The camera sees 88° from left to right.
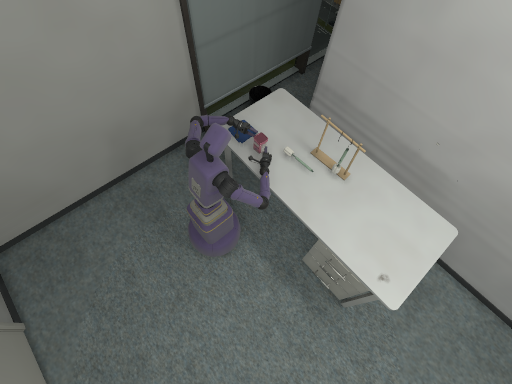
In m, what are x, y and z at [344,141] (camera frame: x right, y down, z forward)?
(0.639, -0.364, 1.919)

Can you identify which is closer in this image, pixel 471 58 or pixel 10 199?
pixel 471 58

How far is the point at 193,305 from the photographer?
2.057 metres

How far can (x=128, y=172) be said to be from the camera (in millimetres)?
2510

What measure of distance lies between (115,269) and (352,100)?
2.289m

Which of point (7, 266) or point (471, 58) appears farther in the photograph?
point (7, 266)

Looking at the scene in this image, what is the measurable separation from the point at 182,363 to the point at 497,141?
2391 millimetres

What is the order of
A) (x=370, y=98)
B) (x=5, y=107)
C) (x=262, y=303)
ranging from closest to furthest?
(x=5, y=107) < (x=370, y=98) < (x=262, y=303)

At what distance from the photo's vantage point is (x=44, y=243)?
2222 mm

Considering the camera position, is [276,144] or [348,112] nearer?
[276,144]

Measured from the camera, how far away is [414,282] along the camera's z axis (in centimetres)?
147.9

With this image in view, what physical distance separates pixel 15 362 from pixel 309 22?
3.621 meters

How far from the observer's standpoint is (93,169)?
2217mm

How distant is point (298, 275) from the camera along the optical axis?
2.200m

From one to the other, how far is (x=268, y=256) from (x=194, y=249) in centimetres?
63.1

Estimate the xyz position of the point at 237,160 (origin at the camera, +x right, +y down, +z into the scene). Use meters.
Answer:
(-0.188, -0.320, 2.698)

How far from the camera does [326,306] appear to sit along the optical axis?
2.100 m

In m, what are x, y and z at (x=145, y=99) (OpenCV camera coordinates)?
(-0.864, -0.723, 2.080)

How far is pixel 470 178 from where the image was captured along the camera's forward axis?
1661 millimetres

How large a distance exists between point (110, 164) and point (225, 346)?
1.753m

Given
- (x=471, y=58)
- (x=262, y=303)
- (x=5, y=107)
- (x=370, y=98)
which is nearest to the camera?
(x=471, y=58)

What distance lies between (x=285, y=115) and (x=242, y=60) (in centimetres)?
83.1

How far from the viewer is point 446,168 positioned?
1744mm
